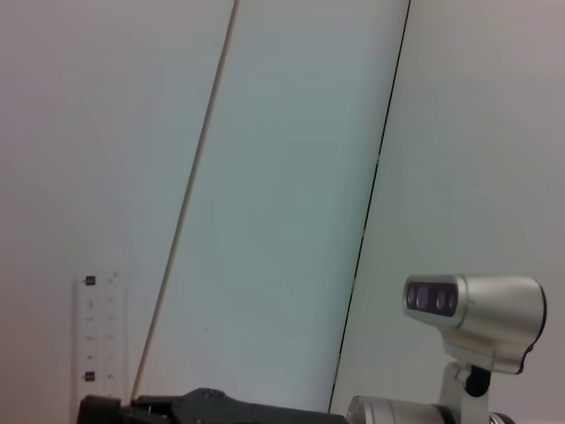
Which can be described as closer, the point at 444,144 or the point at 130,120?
the point at 130,120

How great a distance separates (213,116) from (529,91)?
0.476 m

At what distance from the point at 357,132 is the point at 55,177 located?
49.7cm

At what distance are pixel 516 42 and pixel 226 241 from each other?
53.7 cm

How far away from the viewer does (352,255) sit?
0.821 meters

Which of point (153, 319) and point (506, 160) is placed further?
point (506, 160)

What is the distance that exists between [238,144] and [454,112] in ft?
1.292

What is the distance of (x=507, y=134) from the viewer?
763mm

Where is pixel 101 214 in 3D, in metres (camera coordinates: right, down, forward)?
(-0.147, 0.000, 0.452)

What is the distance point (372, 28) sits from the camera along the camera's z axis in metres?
0.824

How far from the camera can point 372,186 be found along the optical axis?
0.860m

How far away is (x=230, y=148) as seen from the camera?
1.885 feet

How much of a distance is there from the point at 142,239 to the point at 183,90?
0.484ft

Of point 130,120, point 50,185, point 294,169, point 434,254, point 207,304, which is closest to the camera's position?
point 50,185

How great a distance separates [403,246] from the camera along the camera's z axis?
802 millimetres

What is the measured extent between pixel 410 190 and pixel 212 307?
393mm

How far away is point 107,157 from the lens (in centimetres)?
45.2

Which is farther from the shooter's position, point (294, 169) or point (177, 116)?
point (294, 169)

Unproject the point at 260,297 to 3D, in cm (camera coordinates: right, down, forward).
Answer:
(-1.9, 9.9, 63.9)

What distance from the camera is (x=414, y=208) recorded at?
80.9cm

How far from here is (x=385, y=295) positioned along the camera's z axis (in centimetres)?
79.7

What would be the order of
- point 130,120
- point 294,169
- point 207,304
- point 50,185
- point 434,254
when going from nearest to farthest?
point 50,185 → point 130,120 → point 207,304 → point 294,169 → point 434,254

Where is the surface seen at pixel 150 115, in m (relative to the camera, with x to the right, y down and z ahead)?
(-0.114, -0.089, 0.485)
